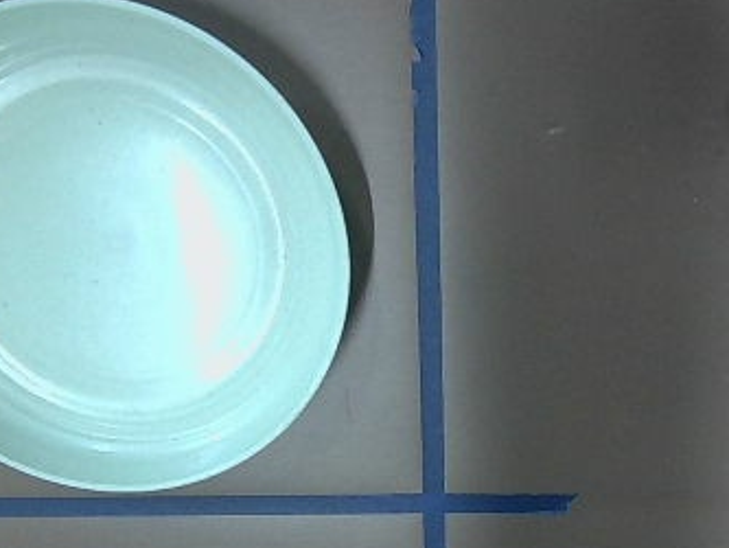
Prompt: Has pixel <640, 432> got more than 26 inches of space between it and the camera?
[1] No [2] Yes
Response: [1] No

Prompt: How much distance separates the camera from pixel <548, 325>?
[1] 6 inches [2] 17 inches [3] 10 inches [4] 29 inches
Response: [2] 17 inches

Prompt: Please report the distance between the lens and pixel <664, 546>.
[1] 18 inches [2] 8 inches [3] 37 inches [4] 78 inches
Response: [1] 18 inches

